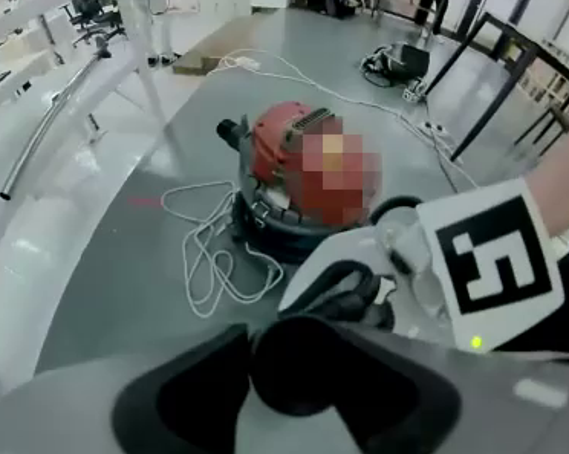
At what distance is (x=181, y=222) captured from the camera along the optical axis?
80.8 centimetres

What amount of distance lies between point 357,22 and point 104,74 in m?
3.195

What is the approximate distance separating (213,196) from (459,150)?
1271mm

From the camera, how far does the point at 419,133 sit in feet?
3.835

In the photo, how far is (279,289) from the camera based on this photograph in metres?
0.731

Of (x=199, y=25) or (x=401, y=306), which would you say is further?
(x=199, y=25)

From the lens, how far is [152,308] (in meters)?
0.659

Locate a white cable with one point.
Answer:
(214, 259)

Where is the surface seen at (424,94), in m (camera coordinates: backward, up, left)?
(-1.318, 0.915, -0.986)

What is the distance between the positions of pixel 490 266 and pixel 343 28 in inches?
121.92

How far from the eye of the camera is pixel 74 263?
769mm

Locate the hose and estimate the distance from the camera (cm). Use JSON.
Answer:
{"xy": [326, 282], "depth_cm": 19.2}

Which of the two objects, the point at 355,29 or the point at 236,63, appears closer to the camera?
the point at 236,63

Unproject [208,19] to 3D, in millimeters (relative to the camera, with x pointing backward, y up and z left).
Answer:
(-2643, 3177, 1160)

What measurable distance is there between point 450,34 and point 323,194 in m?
4.773

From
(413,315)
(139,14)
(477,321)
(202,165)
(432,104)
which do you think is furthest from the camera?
(139,14)

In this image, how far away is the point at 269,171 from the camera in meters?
0.445

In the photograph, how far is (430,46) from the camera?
7.111 ft

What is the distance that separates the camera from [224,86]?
1.237 m
